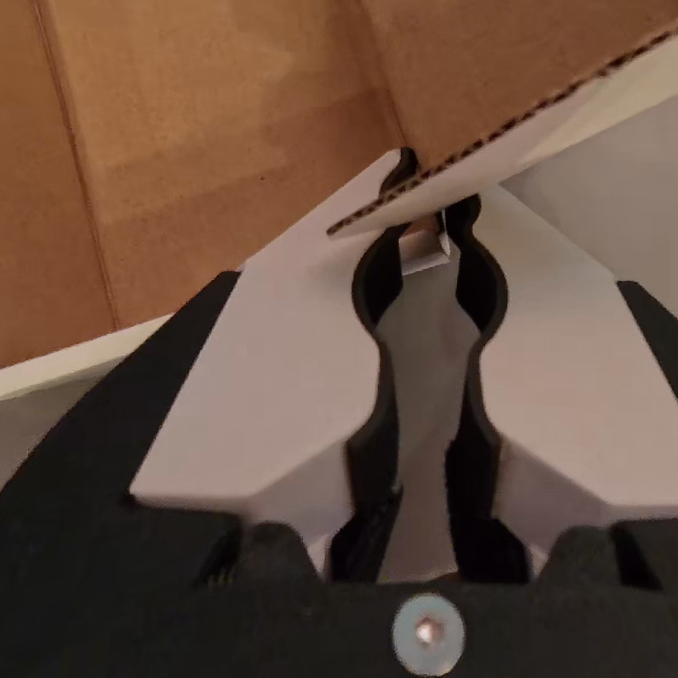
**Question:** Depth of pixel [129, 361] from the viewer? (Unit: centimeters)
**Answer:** I'd say 8.7 cm.

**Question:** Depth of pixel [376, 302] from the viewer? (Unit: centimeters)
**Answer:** It's about 10.3 cm away.

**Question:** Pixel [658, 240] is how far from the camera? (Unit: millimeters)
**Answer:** Close to 164 mm.

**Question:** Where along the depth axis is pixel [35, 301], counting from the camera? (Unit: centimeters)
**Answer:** About 16.5 cm from the camera.

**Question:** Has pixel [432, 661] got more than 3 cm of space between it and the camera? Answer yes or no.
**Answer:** yes

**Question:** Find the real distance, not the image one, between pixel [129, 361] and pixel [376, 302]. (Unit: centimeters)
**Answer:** Somewhere around 3.8 cm.

